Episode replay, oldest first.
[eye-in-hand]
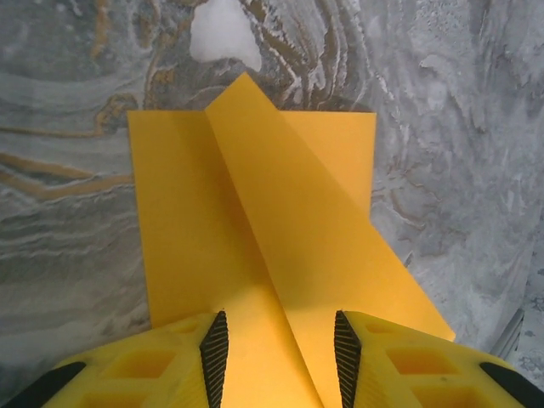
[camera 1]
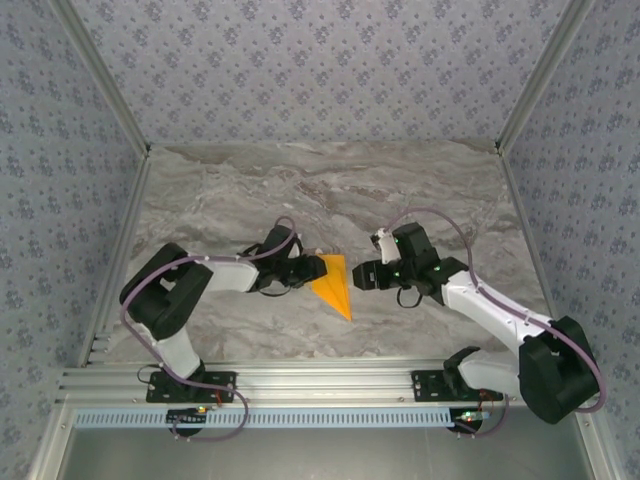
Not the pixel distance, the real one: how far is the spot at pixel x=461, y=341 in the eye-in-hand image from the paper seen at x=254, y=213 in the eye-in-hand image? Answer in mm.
Roughly 296 mm.
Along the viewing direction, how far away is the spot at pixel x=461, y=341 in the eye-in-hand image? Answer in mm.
Roughly 302 mm.
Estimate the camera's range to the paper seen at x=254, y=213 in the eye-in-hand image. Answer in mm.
Roughly 98 mm.
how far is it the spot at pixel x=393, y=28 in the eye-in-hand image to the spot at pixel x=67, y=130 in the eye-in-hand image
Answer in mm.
Roughly 126 mm.
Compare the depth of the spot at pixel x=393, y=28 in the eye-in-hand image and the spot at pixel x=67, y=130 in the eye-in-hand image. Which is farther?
The spot at pixel x=393, y=28 in the eye-in-hand image.
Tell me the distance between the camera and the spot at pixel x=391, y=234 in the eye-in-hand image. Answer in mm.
Roughly 163 mm.
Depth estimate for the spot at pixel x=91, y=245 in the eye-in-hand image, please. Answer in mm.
Roughly 68 mm.
